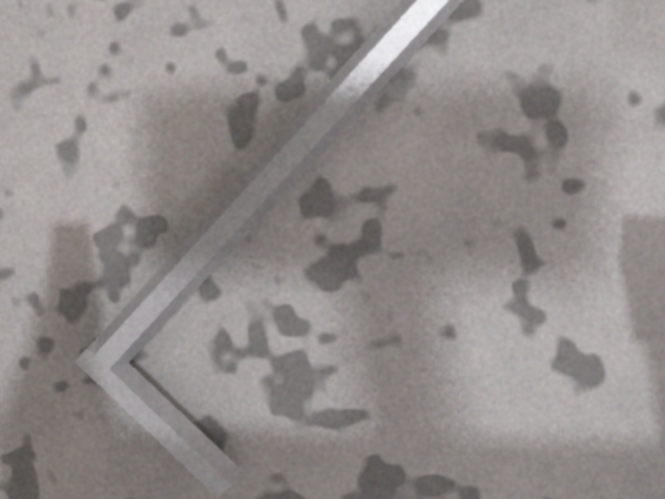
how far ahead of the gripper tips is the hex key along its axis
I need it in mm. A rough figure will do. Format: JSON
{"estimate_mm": 24}
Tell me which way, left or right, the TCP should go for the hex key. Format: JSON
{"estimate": "left"}
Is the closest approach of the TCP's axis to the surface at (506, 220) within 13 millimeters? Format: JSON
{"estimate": false}
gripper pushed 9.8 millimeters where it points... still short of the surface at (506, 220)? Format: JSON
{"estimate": true}
